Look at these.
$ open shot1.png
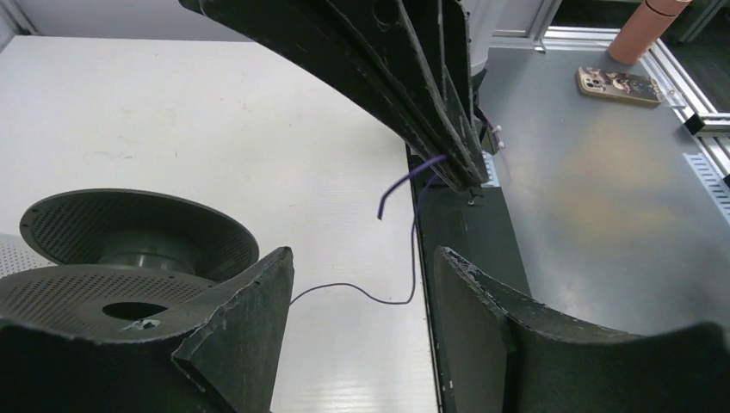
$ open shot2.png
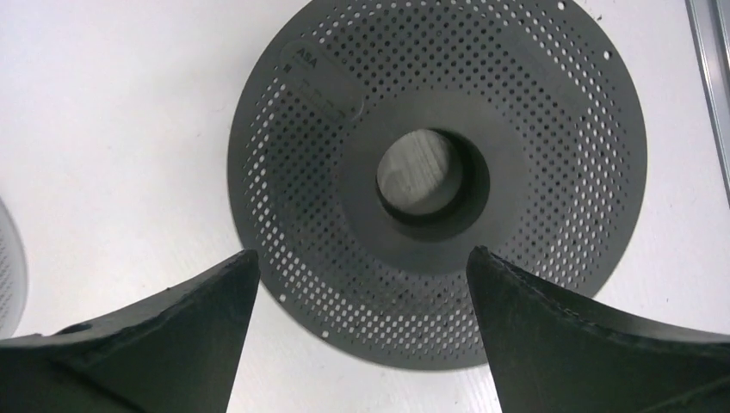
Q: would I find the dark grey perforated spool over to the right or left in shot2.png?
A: right
